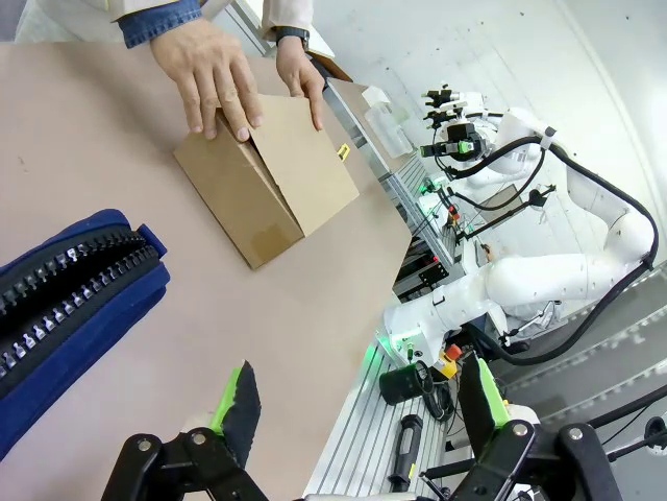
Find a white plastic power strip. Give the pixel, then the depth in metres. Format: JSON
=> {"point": null, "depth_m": null}
